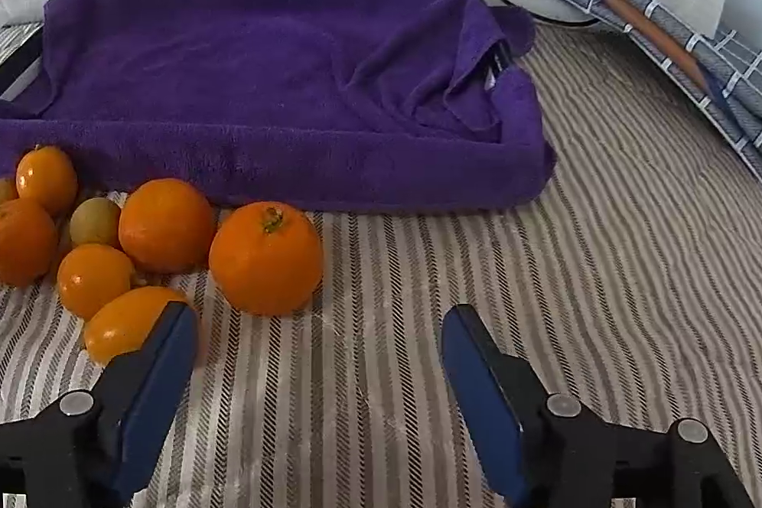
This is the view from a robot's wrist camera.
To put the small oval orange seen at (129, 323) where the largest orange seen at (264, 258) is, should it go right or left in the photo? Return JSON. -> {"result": "right"}
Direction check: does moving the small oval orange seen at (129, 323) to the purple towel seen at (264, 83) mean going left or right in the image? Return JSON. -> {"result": "right"}
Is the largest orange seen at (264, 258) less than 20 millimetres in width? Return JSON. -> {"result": false}
